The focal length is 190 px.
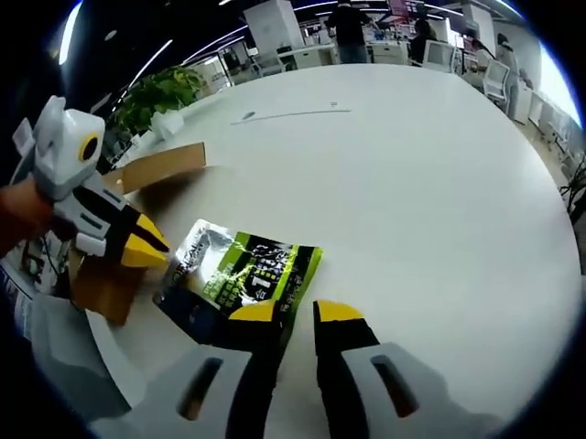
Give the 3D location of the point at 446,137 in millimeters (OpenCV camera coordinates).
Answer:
(227, -117, 202)

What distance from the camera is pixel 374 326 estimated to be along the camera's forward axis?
0.109 metres

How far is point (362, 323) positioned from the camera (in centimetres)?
7.3

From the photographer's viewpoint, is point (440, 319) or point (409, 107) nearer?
point (440, 319)

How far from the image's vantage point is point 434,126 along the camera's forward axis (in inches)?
8.82

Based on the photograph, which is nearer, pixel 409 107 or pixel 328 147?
pixel 328 147

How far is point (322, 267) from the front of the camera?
14.9cm

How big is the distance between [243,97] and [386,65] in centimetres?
61.3

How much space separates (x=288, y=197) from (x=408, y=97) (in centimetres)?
36.5

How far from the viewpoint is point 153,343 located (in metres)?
0.133

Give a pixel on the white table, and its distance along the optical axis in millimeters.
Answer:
(411, 165), 188 millimeters

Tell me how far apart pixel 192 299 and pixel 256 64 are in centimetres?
357.9

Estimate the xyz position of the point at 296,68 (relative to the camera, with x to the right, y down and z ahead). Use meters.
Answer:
(0.042, -2.415, 2.469)

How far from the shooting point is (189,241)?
20.7cm

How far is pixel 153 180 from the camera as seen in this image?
0.205 m

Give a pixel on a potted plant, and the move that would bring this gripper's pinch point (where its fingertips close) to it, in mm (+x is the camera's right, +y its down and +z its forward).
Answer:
[160, 91], offset (-487, -501, 331)

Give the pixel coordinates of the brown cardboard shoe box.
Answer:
(103, 283)

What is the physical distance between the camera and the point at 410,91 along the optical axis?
0.325 m

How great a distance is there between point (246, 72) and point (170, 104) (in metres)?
5.099

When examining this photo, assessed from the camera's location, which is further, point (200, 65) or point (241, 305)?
point (200, 65)
